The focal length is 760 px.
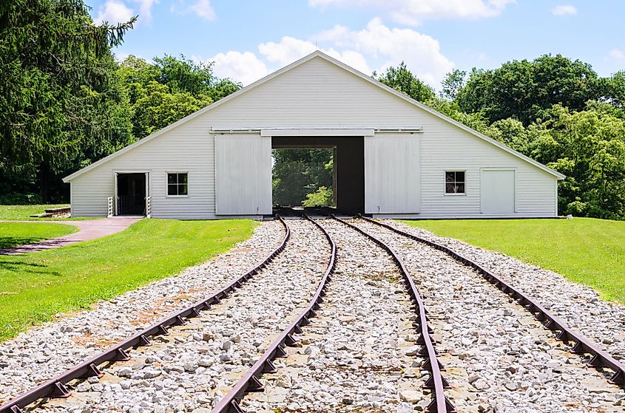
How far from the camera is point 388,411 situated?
5.68 meters

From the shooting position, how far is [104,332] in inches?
346

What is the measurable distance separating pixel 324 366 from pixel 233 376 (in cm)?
86

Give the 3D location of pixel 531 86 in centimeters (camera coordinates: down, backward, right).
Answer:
(-1128, -7150, 2049)

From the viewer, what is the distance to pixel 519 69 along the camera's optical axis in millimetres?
72688

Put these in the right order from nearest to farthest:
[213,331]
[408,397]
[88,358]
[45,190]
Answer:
[408,397]
[88,358]
[213,331]
[45,190]

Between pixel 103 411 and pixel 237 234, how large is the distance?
719 inches

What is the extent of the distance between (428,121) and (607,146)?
58.3 feet

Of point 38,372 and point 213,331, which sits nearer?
point 38,372

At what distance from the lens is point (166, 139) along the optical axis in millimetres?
32500

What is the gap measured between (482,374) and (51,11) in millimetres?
20741

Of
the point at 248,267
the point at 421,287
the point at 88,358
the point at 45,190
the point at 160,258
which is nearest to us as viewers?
the point at 88,358

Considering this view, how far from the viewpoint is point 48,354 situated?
7.59 metres

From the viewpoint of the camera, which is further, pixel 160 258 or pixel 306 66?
pixel 306 66

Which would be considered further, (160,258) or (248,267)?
(160,258)

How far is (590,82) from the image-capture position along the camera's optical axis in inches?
2761

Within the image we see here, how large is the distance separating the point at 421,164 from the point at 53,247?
17606 millimetres

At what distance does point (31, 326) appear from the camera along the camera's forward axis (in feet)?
29.7

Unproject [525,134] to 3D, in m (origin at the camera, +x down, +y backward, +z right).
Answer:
(-5.73, -60.34, 16.83)

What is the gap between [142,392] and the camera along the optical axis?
6.14m

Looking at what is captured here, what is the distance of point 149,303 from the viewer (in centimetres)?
1087

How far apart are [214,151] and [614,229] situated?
16117 millimetres

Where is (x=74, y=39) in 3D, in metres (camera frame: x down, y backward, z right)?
(-4.82, -22.03, -6.87)
